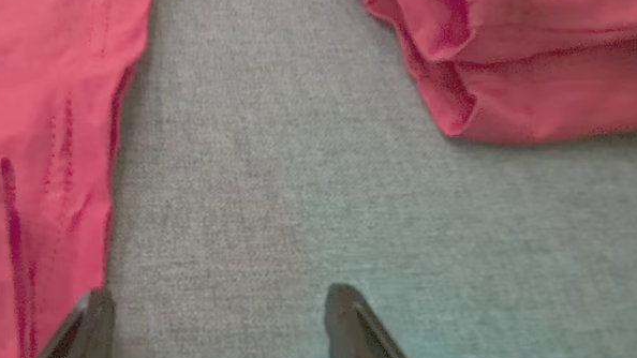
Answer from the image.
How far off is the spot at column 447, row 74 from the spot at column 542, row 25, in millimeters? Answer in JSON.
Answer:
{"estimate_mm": 23}
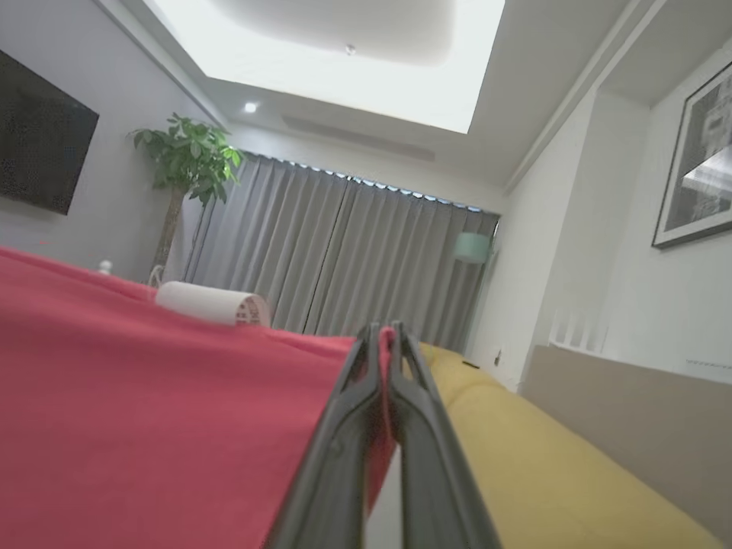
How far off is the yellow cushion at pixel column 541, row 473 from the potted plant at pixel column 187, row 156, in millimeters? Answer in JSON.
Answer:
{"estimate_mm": 3273}
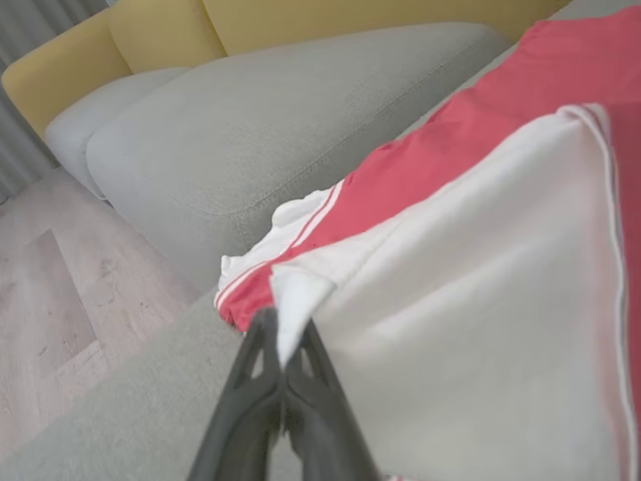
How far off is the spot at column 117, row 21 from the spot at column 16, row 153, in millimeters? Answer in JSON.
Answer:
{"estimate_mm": 1406}
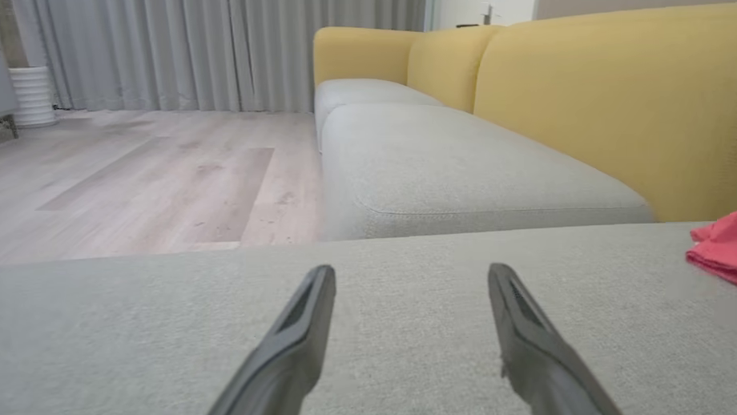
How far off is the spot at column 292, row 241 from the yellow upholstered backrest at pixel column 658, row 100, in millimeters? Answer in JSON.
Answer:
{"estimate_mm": 976}
